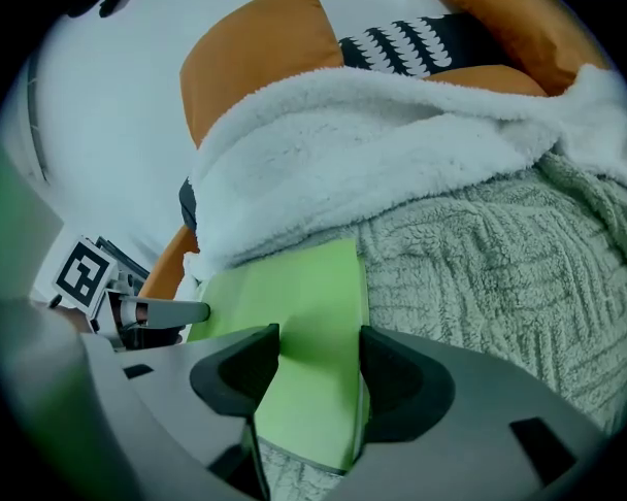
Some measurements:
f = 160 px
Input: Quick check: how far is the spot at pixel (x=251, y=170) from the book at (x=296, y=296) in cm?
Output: Going straight from the spot at pixel (x=251, y=170) to the book at (x=296, y=296) covers 15.3cm.
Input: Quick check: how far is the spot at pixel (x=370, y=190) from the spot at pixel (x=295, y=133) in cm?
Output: Going straight from the spot at pixel (x=370, y=190) to the spot at pixel (x=295, y=133) covers 9.9cm.
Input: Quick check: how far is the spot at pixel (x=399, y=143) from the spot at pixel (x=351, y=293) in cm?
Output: Going straight from the spot at pixel (x=399, y=143) to the spot at pixel (x=351, y=293) covers 13.7cm.
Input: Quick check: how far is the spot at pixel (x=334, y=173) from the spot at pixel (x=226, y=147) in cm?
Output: Going straight from the spot at pixel (x=334, y=173) to the spot at pixel (x=226, y=147) covers 14.4cm.
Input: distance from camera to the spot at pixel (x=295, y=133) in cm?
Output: The z-distance from the camera to the spot at pixel (x=295, y=133) is 14.0cm.
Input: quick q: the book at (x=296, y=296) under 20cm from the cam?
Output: Yes
